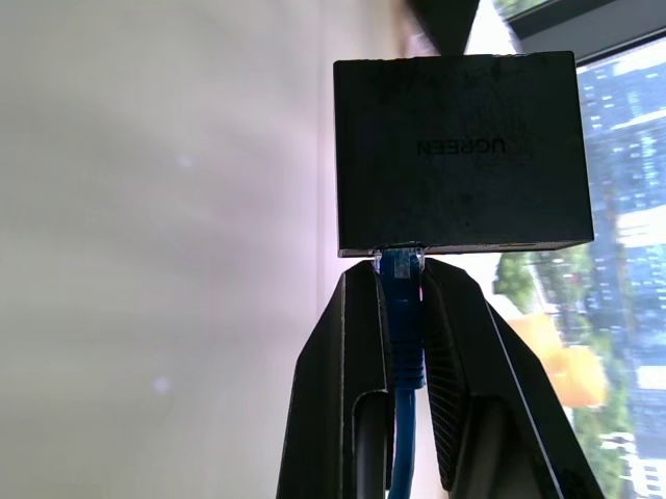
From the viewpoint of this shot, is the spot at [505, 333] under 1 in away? No.
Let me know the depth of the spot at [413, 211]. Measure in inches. ~3.7 in.
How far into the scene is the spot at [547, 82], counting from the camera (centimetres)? ~9.8 cm.
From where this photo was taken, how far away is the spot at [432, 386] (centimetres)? ~7.7 cm.
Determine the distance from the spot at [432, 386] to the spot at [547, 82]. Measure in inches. ~3.0 in.
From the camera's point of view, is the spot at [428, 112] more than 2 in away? Yes.
